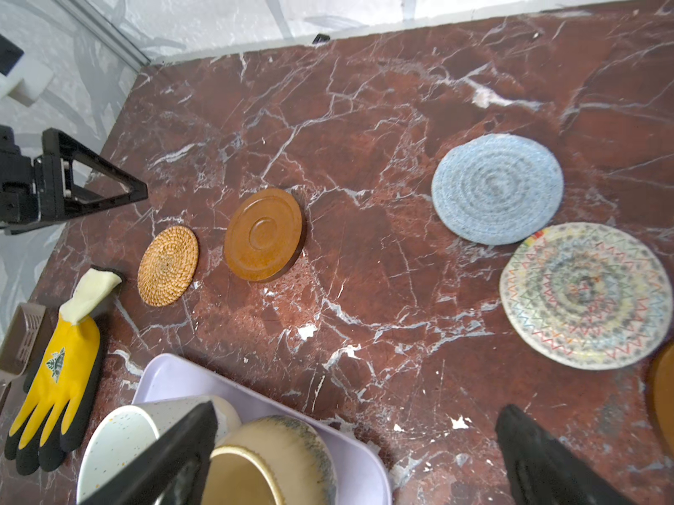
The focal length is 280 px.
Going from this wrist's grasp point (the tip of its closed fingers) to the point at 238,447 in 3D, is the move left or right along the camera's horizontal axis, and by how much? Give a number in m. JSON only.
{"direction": "left", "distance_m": 0.068}

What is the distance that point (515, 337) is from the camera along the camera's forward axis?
221mm

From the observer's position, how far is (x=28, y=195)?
229 millimetres

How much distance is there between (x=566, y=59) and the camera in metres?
0.27

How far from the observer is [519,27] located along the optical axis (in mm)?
298

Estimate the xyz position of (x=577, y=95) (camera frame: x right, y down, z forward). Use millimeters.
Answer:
(225, -137, 254)

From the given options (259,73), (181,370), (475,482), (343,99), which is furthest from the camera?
(259,73)

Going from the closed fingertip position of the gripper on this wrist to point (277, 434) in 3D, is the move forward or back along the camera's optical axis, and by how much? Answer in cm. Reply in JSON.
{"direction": "forward", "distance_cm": 11.2}

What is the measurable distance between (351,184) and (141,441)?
1.008 feet

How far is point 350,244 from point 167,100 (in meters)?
0.47

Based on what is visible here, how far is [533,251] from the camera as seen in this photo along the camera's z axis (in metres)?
0.23

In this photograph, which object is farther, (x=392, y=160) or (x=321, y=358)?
(x=392, y=160)

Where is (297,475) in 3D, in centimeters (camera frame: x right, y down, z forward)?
(-2.5, 13.6, 18.7)

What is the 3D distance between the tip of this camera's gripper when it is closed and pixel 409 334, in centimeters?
17.3

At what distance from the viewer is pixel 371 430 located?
245 millimetres

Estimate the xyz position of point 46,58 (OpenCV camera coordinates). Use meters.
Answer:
(-0.519, -0.329, 0.545)

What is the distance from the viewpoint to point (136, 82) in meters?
0.61

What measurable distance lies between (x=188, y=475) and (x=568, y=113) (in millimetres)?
357

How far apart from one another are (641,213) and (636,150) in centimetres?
5.3

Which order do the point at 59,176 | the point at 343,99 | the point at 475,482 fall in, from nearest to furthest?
the point at 475,482 < the point at 59,176 < the point at 343,99

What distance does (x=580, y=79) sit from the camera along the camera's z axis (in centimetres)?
25.7

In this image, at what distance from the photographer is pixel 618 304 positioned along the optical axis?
0.20 metres

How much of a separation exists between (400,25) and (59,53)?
625mm

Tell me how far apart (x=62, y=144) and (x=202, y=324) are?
0.679ft

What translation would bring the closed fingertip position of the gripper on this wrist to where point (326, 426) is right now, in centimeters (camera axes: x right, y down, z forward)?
(-1.2, 9.4, 16.0)

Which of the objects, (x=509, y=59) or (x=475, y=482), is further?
(x=509, y=59)

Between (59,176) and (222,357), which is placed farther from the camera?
(222,357)
